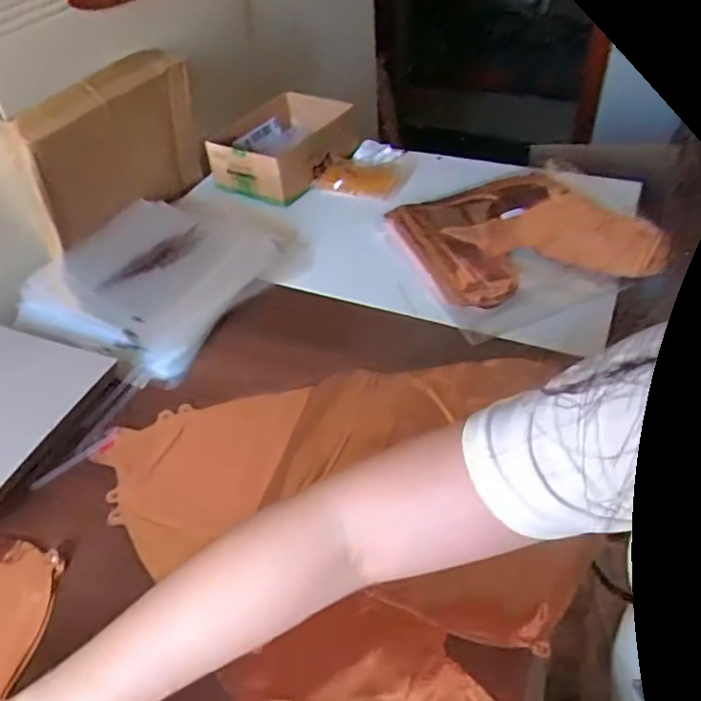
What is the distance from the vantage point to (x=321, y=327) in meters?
0.625

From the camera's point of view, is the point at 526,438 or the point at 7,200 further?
the point at 7,200

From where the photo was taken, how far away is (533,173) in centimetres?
87.0

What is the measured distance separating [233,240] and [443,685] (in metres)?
0.546

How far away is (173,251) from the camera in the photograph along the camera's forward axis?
2.409 feet

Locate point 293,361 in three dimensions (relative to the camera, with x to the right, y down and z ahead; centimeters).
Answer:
(-5.7, 1.1, 60.0)

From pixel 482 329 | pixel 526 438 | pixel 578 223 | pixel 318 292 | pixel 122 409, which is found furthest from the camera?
pixel 578 223

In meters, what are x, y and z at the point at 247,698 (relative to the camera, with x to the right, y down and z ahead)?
(-0.066, 0.225, 0.386)

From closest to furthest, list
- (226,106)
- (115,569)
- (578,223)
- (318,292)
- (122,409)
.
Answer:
1. (115,569)
2. (122,409)
3. (318,292)
4. (578,223)
5. (226,106)

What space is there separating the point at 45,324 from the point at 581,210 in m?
0.681

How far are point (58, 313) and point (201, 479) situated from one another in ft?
0.875

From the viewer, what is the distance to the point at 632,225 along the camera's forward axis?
2.575 feet

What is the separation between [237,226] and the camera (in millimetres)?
766

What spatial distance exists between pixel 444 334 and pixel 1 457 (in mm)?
455

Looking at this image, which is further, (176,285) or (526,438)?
(176,285)

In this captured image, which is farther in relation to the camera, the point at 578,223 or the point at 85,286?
the point at 578,223

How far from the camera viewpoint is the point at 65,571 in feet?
1.477

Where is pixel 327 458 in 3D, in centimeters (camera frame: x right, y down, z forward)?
(-2.1, 9.8, 54.2)

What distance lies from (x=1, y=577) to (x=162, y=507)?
12.5cm

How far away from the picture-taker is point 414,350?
605 mm

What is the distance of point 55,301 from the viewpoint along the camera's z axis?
657mm

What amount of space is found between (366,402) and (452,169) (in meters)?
0.533

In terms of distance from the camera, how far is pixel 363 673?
38.8 centimetres
